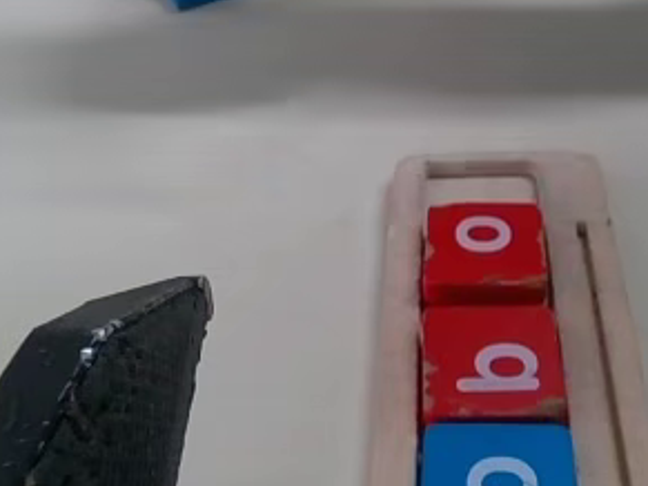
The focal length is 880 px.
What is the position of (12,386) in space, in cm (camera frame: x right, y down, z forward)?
(-2.5, 1.2, 7.3)

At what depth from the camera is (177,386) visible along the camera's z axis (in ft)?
0.311

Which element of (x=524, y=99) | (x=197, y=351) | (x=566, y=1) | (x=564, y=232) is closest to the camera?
(x=197, y=351)

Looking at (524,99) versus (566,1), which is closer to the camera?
(524,99)

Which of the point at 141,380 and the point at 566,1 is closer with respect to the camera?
the point at 141,380

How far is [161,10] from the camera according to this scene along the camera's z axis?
0.346 meters

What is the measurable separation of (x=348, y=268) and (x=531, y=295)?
0.050 meters

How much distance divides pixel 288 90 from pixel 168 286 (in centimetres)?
20.7

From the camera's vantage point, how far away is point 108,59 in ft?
1.053

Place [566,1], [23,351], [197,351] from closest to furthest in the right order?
1. [23,351]
2. [197,351]
3. [566,1]

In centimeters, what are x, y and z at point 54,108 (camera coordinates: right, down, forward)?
(-8.7, -4.4, 30.0)

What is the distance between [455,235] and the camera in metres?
0.222

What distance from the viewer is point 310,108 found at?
0.945 feet

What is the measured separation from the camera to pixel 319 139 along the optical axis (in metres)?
0.276

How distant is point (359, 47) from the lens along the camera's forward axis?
1.026 ft

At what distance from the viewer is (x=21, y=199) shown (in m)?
0.266

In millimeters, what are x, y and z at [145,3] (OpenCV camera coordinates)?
(-68, -92, 350)

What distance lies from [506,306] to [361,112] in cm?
10.3

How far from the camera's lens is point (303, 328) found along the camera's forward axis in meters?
0.219

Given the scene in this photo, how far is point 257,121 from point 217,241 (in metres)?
0.056

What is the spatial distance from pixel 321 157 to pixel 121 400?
0.194m

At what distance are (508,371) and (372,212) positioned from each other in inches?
2.89
